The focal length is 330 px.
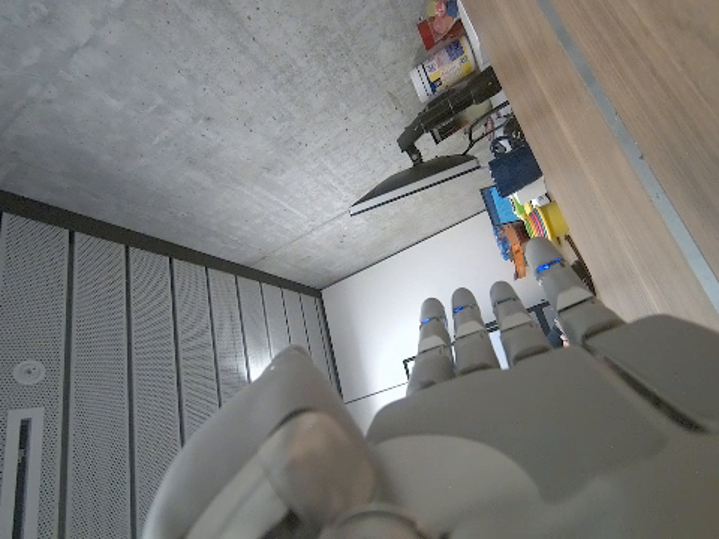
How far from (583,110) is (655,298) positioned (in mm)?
152

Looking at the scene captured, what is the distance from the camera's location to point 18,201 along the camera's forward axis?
4.282 ft

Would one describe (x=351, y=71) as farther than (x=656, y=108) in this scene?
Yes

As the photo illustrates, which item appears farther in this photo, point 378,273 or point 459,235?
point 378,273

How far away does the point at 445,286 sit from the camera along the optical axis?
230.8 cm

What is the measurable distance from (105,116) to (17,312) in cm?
65.9

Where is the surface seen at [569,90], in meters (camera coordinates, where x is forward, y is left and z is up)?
(0.273, -0.179, 0.139)

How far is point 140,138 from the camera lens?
1.210 metres

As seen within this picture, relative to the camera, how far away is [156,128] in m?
1.194

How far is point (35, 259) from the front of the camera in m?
1.278

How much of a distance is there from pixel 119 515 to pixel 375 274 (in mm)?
1839

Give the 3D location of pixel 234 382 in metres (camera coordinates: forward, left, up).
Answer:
(1.764, 0.642, -0.544)

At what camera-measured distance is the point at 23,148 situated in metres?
1.156

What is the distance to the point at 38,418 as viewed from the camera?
1113 millimetres

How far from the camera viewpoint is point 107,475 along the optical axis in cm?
119.4

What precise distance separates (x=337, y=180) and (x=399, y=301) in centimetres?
107.9

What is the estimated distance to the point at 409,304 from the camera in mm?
2389

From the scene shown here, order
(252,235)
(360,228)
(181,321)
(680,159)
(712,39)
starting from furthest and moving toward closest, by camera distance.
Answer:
1. (360,228)
2. (252,235)
3. (181,321)
4. (680,159)
5. (712,39)

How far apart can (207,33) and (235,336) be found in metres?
1.330

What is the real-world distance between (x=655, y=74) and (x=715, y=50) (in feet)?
0.137

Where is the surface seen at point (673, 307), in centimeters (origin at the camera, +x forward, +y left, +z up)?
(22.6, -23.3, -2.6)

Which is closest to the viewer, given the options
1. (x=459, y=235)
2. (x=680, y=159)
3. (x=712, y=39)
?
(x=712, y=39)

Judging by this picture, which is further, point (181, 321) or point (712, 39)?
point (181, 321)
